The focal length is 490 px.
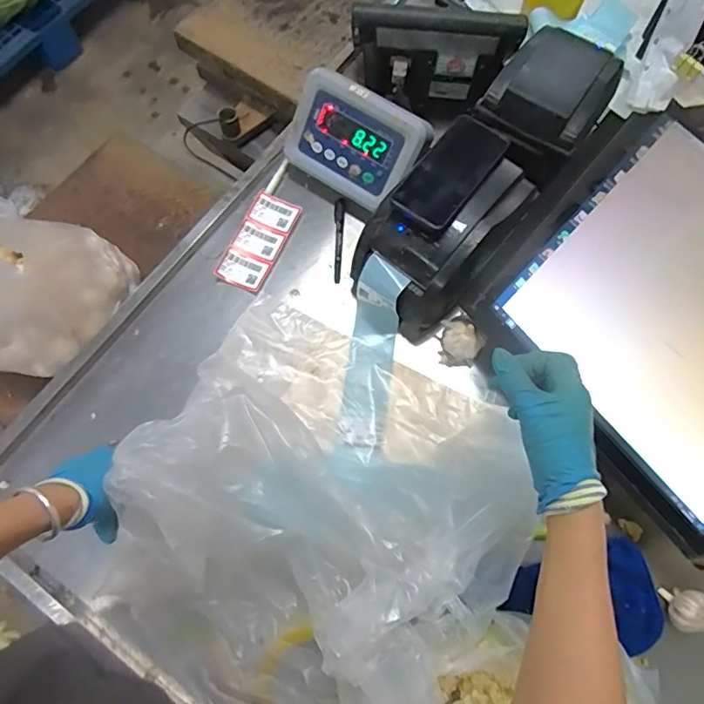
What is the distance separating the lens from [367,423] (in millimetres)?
648

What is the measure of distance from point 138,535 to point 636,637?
0.58 metres

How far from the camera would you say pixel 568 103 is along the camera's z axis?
66.4cm

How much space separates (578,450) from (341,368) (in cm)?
35.1

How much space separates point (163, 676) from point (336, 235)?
610 millimetres

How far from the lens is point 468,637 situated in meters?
0.47

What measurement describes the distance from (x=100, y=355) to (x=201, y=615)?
1.190ft

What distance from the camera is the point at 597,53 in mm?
718

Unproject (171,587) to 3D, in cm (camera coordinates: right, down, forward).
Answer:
(-20.2, 26.3, 55.1)

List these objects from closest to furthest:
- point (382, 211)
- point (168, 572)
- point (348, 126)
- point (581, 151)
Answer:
point (581, 151), point (168, 572), point (382, 211), point (348, 126)

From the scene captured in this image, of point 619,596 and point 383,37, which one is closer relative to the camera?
point 619,596

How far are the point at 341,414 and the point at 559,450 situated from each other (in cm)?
32.3

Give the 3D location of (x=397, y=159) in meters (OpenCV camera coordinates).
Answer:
(0.064, -0.270, 0.690)

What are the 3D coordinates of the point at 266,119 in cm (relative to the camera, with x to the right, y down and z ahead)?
(-20.6, -55.6, 118.2)

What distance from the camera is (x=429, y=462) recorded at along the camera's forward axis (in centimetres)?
62.1

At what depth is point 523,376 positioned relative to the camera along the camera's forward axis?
0.41 metres

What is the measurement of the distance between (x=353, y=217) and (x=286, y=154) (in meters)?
0.14

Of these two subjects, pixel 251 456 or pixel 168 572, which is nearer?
pixel 251 456

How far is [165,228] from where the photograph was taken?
1.02m

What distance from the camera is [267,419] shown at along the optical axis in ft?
1.67

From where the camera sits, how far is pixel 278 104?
1.15m

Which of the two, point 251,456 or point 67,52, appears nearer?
point 251,456

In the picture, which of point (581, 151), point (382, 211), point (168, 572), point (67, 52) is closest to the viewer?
point (581, 151)
